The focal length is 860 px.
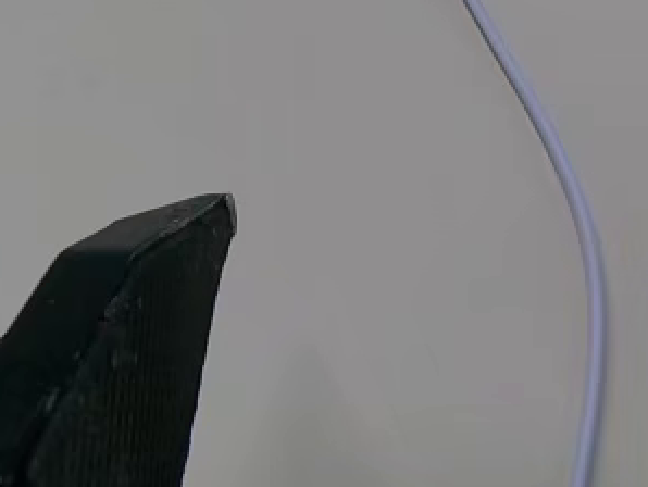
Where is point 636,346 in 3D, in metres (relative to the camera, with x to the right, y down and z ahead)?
(0.065, 0.022, 0.176)

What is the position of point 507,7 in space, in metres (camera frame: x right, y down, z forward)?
(0.051, -0.065, 0.229)

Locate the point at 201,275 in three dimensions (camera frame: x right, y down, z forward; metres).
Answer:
(-0.013, 0.003, 0.096)

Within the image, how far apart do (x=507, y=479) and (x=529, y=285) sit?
0.136 ft

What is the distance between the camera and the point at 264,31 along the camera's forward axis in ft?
0.723

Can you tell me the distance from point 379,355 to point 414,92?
2.87 inches

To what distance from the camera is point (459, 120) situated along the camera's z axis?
0.679 feet

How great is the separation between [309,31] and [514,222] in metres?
0.075

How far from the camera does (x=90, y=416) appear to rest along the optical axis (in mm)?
69

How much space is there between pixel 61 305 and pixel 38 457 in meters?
0.015

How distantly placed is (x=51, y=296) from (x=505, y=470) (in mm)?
109

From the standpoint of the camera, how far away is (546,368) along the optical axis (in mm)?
173

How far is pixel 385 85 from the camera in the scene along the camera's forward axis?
21.2 centimetres

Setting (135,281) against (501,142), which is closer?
(135,281)

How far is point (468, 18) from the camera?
0.226 metres

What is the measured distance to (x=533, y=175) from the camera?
0.198 meters

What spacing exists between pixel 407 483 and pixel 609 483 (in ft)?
0.129

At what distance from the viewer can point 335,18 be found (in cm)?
22.3

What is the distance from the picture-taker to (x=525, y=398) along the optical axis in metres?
0.169
